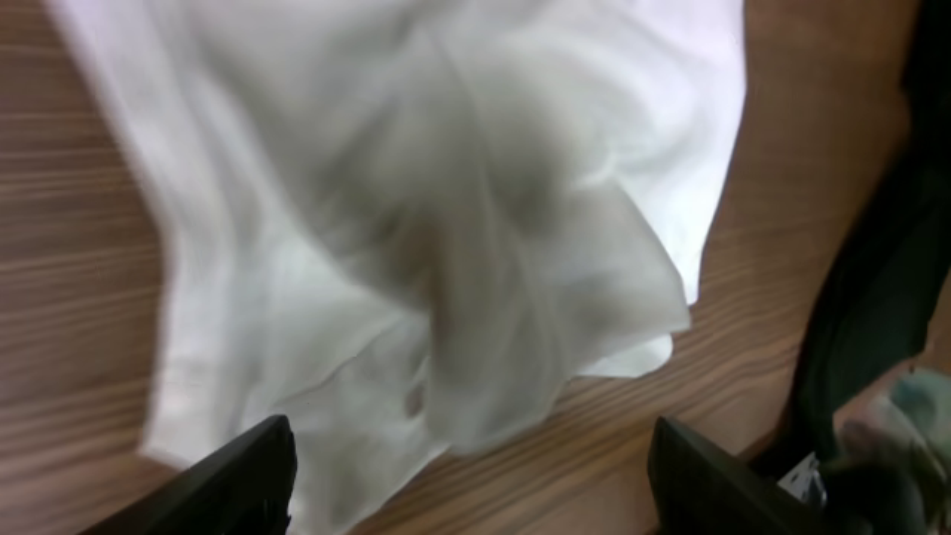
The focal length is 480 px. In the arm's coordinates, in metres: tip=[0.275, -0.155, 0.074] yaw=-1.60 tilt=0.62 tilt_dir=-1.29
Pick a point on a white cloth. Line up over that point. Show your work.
White cloth: pixel (431, 168)
Spot straight below the gripper: (327, 306)
Offset right in the picture ≈ 0.034 m
Offset up in the picture ≈ 0.047 m
Picture right, in the arm's axes = (cos(yaw), sin(yaw)) = (cos(-1.60), sin(-1.60)) = (-0.029, -1.000)
Picture up, in the arm's axes = (-sin(yaw), cos(yaw)) = (1.000, -0.029)
Move = offset right * picture right + offset up * picture up = 0.034 * (-0.029, -1.000) + 0.047 * (1.000, -0.029) = (0.046, -0.035) m
New position = tip + move = (0.275, -0.155) + (0.046, -0.035) = (0.321, -0.190) m
Length of the move = sqrt(0.046^2 + (-0.035)^2) = 0.058 m
Lined up already (within 0.02 m)? 0.058 >= 0.02, so no
